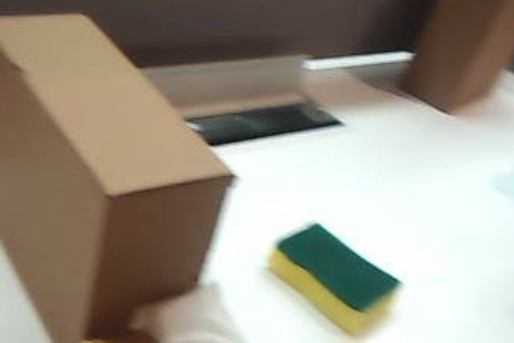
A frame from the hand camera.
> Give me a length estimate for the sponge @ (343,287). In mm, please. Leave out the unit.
110
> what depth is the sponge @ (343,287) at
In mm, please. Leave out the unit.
603
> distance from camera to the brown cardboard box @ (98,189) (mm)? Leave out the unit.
400
